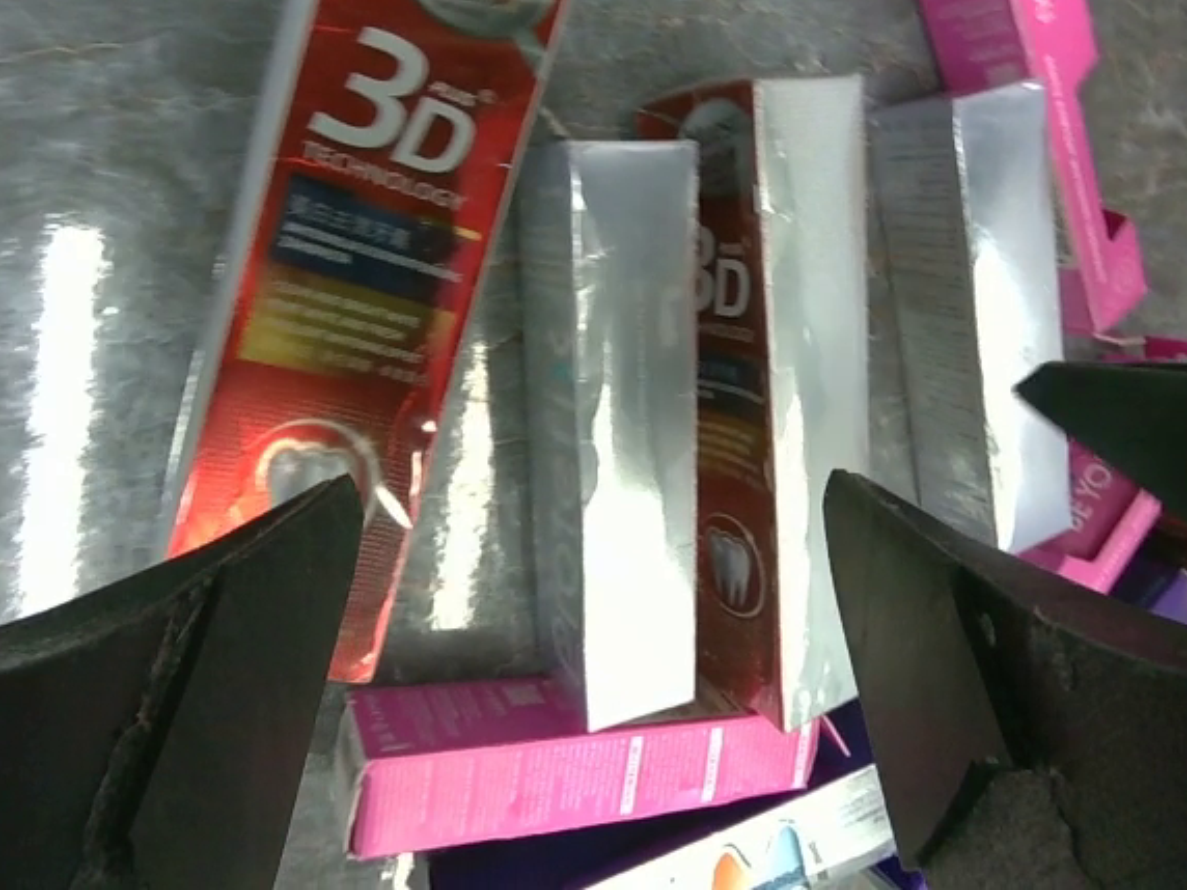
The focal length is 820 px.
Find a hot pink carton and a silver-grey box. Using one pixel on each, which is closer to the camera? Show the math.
Hot pink carton: pixel (451, 764), depth ≈ 23.2 cm
Silver-grey box: pixel (957, 162), depth ≈ 25.9 cm
Compare the depths: 23.2 < 25.9
Closer: hot pink carton
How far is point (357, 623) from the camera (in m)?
0.209
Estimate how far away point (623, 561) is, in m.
0.232
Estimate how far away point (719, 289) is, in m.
0.236
